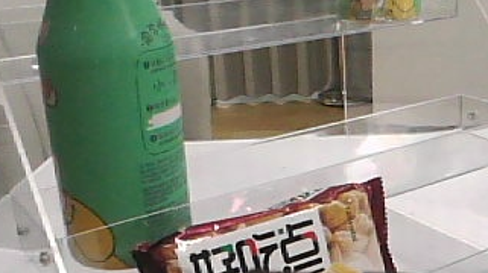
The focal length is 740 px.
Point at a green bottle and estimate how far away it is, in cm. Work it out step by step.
Position in the image: (105, 47)
Endpoints: (38, 62), (172, 42)
Size in the image = sqrt((172 - 38)^2 + (62 - 42)^2) = 135 px
Actual size ≈ 6.3 cm
Distance = focal length * actual size / size in the image = 740 * 6.3 / 135 = 34.5 cm
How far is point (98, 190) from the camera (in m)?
0.367
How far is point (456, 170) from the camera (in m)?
0.504
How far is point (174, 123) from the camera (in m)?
0.380
